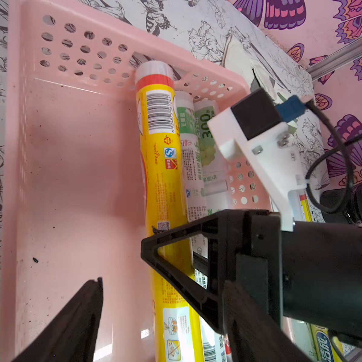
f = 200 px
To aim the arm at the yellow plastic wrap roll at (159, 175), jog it 0.5 cm left and 1.0 cm up.
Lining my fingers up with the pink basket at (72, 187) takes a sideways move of 9.2 cm left.
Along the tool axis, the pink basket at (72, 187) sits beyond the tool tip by 11.4 cm.
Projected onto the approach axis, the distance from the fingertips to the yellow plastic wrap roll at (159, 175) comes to 9.4 cm.
